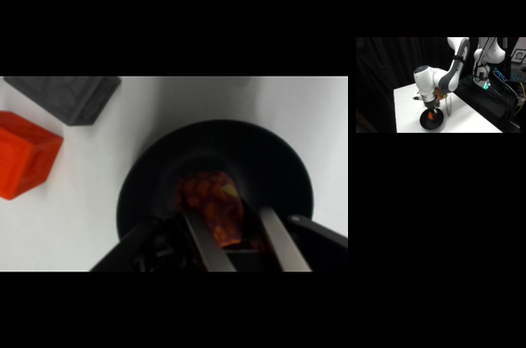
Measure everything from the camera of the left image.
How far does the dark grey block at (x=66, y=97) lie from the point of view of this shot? 14.0 centimetres
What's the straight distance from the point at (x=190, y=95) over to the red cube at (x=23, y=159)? 15.8 centimetres
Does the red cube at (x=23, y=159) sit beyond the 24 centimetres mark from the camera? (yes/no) no
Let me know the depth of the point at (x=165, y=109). 19.3 centimetres
